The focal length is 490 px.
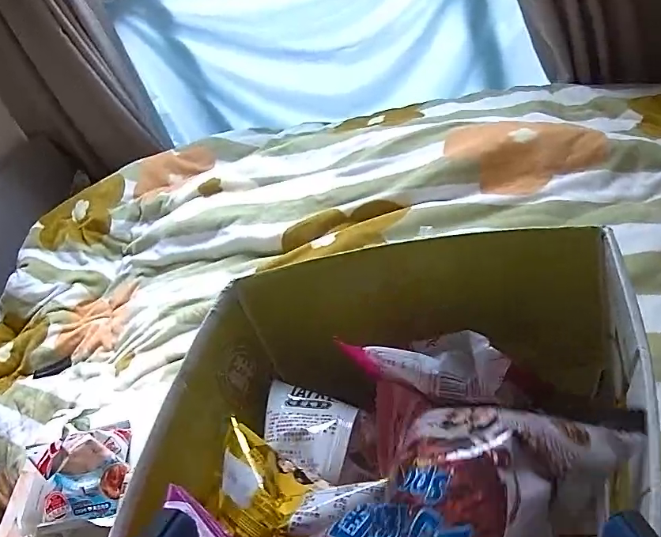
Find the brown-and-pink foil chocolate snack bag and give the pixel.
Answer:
(443, 535)

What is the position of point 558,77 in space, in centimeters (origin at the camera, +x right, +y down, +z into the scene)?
(58.7, -55.3, 115.5)

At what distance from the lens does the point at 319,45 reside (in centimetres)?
143.0

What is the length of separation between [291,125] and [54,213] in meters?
0.822

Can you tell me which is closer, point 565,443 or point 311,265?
point 565,443

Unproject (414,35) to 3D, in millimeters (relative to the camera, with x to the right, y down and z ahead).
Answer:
(223, -713, 1334)

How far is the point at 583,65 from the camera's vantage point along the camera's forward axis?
107.2cm

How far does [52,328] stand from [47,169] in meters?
0.801

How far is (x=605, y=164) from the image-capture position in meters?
0.740

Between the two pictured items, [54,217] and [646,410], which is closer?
[646,410]

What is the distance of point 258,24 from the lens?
55.88 inches

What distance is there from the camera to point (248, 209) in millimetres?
1061

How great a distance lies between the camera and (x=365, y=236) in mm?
835

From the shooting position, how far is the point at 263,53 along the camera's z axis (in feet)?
4.871

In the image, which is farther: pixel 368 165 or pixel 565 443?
pixel 368 165

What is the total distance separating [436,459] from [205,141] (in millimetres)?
1416

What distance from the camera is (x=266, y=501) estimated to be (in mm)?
208

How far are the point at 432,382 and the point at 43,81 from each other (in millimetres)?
1751

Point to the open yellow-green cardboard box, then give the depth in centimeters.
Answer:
(419,282), 29.8 centimeters
